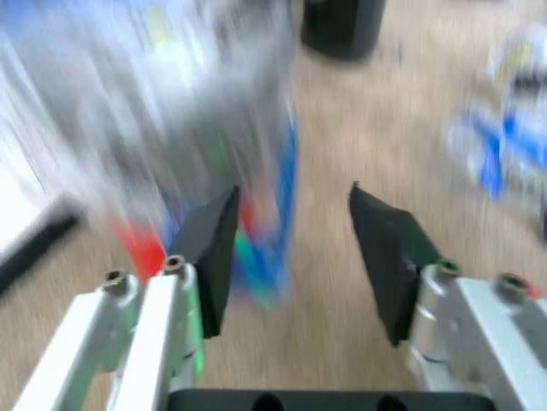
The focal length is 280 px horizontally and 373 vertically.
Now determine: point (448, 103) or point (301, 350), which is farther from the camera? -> point (448, 103)
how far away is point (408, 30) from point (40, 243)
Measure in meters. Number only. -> 1.119
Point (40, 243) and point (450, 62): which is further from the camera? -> point (450, 62)
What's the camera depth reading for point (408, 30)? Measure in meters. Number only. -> 0.958
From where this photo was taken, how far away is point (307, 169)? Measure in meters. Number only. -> 0.616
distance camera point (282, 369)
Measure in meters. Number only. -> 0.405
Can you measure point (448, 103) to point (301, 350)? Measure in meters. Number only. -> 0.656
